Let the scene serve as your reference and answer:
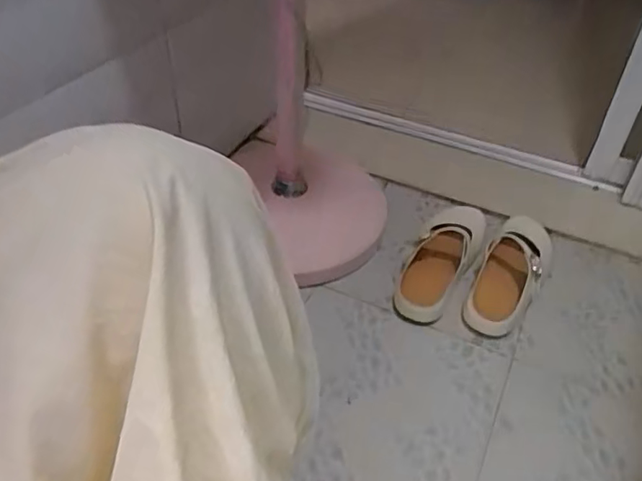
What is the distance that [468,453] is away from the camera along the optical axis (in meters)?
0.659

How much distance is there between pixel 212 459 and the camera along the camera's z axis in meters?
0.311

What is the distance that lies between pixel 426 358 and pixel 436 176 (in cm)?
54.1

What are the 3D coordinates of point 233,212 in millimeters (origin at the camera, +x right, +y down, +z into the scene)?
(-45, -14, 294)

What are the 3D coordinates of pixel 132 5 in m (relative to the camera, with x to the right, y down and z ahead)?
(-0.265, -0.331, 0.812)

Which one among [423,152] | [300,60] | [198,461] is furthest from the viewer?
[423,152]

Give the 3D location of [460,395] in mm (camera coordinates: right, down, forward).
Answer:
(177, 197, 716)

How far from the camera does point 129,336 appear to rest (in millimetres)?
280

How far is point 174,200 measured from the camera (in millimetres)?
266

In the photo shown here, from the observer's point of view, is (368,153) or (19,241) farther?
(368,153)

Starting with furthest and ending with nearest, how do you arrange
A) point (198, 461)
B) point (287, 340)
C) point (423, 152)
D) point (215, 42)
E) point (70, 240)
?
point (423, 152) → point (215, 42) → point (287, 340) → point (198, 461) → point (70, 240)

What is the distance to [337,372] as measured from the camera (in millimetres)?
731

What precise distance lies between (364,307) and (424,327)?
90 mm

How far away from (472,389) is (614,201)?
1.734 feet

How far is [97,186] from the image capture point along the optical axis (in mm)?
259

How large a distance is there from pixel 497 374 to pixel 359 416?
19.6 cm

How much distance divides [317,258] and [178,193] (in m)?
0.563

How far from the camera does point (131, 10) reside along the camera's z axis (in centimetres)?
81.7

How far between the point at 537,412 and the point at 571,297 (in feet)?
0.699

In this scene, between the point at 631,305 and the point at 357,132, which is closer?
the point at 631,305

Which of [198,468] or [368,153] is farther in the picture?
[368,153]

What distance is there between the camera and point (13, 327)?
0.887ft

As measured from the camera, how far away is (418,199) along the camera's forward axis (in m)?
0.999
